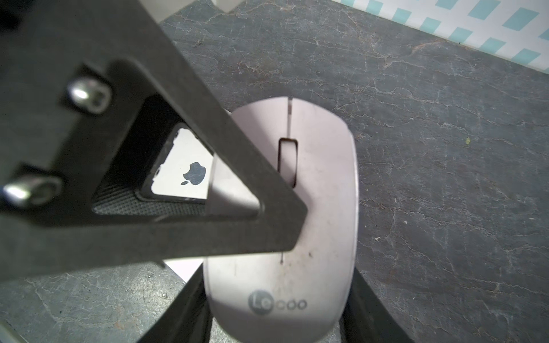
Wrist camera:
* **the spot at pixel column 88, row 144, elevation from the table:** 0.237 metres.
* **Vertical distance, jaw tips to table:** 0.171 metres.
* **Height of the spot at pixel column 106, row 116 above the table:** 0.237 metres.
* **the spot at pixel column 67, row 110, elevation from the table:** 0.244 metres.
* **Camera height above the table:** 0.278 metres.
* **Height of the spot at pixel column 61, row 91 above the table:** 0.246 metres.
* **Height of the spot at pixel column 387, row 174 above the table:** 0.000 metres.
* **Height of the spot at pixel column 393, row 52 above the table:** 0.000 metres.
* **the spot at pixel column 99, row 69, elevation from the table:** 0.245 metres.
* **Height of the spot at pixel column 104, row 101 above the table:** 0.240 metres.
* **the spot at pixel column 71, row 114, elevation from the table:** 0.243 metres.
